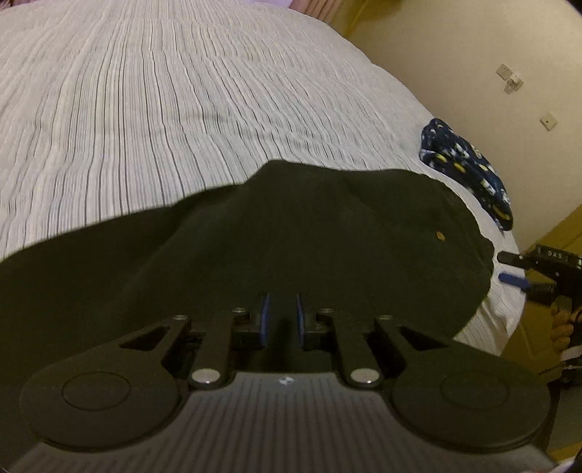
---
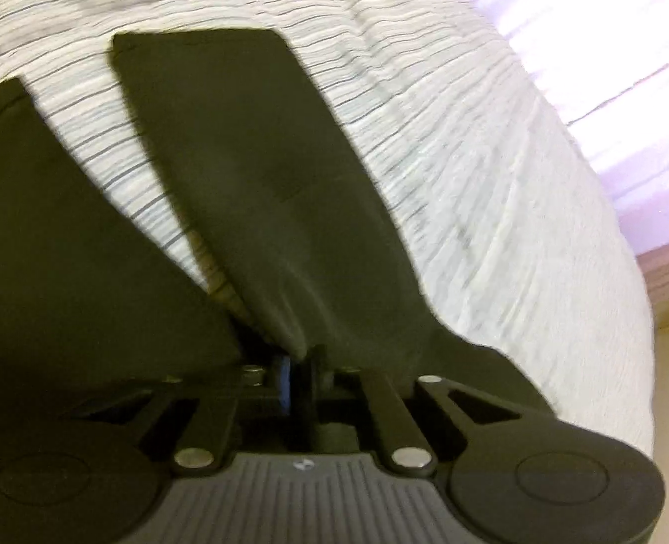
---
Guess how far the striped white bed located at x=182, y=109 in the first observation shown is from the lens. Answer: It's about 11 inches away.
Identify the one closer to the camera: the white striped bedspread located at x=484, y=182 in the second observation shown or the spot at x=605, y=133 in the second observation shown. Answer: Should be the white striped bedspread located at x=484, y=182 in the second observation shown.
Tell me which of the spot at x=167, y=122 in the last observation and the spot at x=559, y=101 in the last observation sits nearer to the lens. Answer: Closer: the spot at x=167, y=122 in the last observation
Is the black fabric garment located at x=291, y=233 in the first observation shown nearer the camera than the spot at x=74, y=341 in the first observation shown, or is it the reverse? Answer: The spot at x=74, y=341 in the first observation shown, I think.
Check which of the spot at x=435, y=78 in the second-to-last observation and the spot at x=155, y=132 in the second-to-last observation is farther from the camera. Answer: The spot at x=435, y=78 in the second-to-last observation is the farther one.
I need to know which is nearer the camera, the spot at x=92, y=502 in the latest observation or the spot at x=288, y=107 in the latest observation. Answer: That would be the spot at x=92, y=502 in the latest observation.
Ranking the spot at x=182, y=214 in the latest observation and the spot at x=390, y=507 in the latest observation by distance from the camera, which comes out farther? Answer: Looks like the spot at x=182, y=214 in the latest observation.
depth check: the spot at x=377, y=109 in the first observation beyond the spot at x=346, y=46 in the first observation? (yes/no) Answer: No.
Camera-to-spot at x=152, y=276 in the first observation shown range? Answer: Depth: 6 inches.
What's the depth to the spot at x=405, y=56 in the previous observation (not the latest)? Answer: Somewhere near 48 inches.
